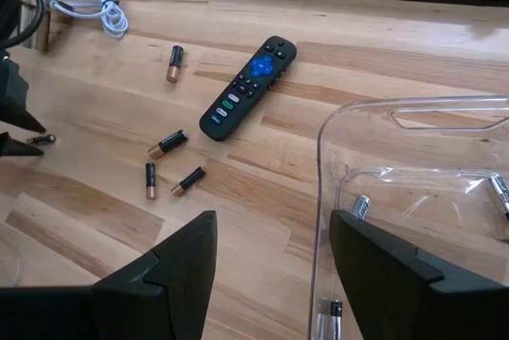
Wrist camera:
Question: Give the lateral move that would center the gripper on the black remote at (248, 85). Use millimeters.
Answer: left 11

Question: how much further does the gripper need to advance to be level with the black remote at (248, 85)
Use millimeters. Just the number.
Answer: 257

Question: Compute the up-down displacement of the black remote at (248, 85) from the gripper's pointing axis in the gripper's frame. Use millimeters.
Answer: up 24

